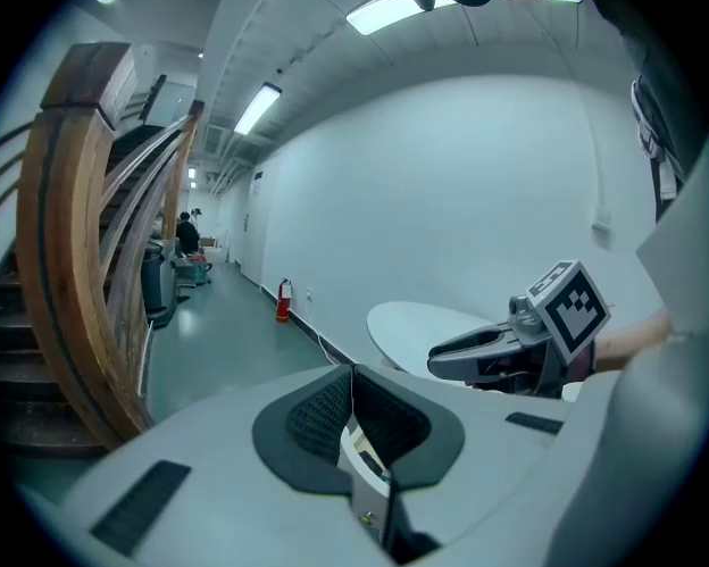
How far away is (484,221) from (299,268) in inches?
63.63

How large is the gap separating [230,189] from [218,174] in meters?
0.58

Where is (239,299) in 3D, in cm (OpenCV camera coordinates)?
(-160.3, 22.8, 213.3)

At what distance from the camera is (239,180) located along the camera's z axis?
3879mm

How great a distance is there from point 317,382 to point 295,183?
7.234ft

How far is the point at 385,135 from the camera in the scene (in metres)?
1.00

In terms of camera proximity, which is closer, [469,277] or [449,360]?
[449,360]

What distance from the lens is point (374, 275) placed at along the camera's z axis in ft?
3.74

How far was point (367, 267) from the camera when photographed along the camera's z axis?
117.4cm

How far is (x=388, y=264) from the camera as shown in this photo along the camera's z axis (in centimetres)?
106.8

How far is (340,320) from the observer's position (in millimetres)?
1383

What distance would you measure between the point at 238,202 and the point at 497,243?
210.62 inches

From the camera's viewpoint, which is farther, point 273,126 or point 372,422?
point 273,126

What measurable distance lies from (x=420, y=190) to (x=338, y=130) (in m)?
1.16

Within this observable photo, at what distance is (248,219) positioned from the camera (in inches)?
112.32

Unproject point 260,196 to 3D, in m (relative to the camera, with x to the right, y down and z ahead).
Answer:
(-1.574, -1.471, 2.495)

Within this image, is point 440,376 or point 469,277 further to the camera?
point 469,277

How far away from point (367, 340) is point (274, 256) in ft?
5.55

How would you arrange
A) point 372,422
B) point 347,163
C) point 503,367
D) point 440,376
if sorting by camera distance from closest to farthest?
point 372,422
point 503,367
point 440,376
point 347,163

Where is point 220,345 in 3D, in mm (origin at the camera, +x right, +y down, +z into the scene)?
(-1139, 542, 1213)

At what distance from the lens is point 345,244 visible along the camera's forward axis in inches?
51.24

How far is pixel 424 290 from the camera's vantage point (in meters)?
0.92

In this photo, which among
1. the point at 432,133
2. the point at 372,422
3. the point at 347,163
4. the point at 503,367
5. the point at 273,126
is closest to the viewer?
the point at 372,422
